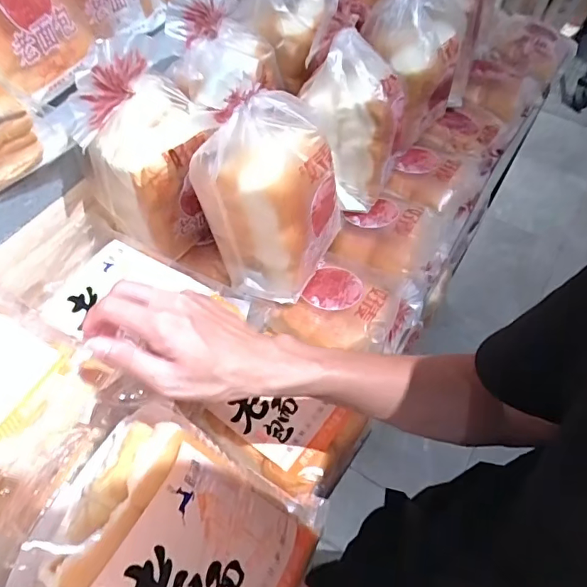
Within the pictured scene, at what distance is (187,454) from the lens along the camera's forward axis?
1.167 ft

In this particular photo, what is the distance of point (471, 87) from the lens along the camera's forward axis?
2.911 ft

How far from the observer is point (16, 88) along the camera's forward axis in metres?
0.507

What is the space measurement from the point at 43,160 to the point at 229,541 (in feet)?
1.373

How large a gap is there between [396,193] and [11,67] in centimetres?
51.2

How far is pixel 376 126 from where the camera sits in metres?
0.600

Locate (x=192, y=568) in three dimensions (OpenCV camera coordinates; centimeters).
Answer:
(-6.6, 18.1, 32.4)

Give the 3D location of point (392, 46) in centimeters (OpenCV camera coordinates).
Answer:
(13.2, -32.9, 65.9)

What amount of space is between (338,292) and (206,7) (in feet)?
1.162

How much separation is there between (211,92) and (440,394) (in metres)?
0.422

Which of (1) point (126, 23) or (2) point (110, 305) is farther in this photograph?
(1) point (126, 23)

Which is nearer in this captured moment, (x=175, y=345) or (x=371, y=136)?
(x=175, y=345)

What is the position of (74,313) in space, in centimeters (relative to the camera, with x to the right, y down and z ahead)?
(-21.5, 1.9, 48.7)

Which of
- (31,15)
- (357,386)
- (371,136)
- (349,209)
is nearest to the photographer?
(357,386)

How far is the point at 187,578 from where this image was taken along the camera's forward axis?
32.1cm

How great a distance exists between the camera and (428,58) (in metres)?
0.649

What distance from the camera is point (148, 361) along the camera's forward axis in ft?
1.170

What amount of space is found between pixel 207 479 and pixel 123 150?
351 millimetres

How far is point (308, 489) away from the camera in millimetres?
500

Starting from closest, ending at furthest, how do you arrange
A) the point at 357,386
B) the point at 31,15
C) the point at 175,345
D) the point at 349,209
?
the point at 175,345 → the point at 357,386 → the point at 31,15 → the point at 349,209

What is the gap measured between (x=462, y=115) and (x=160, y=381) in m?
0.736

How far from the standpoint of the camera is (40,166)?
517 mm

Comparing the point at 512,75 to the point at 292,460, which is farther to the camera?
the point at 512,75
